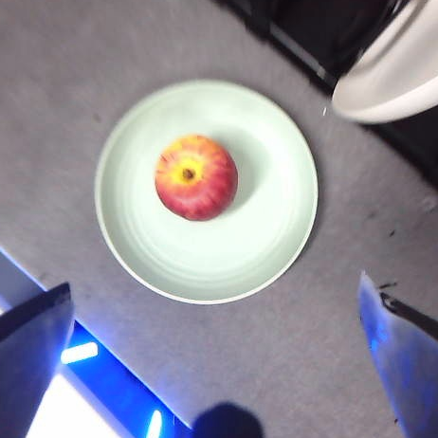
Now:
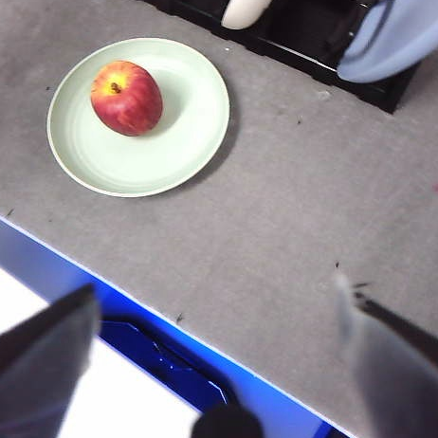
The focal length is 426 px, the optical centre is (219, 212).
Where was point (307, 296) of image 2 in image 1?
out of view
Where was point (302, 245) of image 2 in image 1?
[364, 387]
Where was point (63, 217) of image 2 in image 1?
[101, 296]
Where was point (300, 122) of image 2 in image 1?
[393, 234]
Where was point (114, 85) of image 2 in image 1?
[186, 172]
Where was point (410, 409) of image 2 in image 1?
on the gripper
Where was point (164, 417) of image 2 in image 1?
out of view
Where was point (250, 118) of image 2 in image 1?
[336, 214]
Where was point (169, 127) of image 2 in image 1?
[239, 206]
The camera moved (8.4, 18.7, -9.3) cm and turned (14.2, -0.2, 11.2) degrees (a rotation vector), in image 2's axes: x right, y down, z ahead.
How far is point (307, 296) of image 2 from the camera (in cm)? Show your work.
Match in image 1: out of view, so can't triangulate
Depth ≈ 41.5 cm
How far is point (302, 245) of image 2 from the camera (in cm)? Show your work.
Match in image 1: (364, 387)
Lens distortion: small
With the camera's turn undone = (364, 387) rotated by (-14.2, 0.2, -11.2) degrees = (433, 488)
Disparity in y = 488 - 245 = 243 px
Pixels from centre = 488 - 212 = 276 px
Depth = (focal length × move down - pixels from centre × move ahead) / disparity = (426 × 18.7 - 276 × (-9.3)) / 243 = (7966.2 - (-2566.8)) / 243 = 10533 / 243 = 43.3 cm
